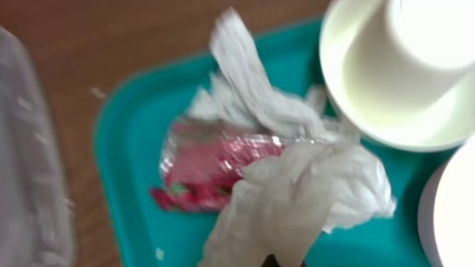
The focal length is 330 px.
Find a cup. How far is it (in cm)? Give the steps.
Location: (426, 35)
Edge pixels: (373, 12), (461, 76)
Apparent size = √((461 - 373)² + (76 - 12)²) = 109 px
Real size ≈ 5.6 cm
Depth = focal length × real size / apparent size = 330 × 5.6 / 109 = 17.0 cm
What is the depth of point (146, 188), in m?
0.23
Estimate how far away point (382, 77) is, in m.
0.18
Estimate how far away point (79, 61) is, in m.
0.24
